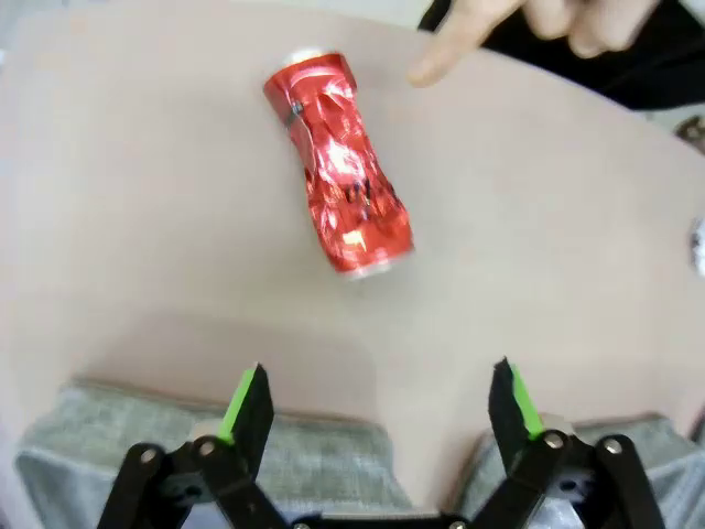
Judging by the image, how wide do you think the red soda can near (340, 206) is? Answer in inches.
~1.6 in.
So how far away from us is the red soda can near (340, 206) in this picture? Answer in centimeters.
~21.3 cm.
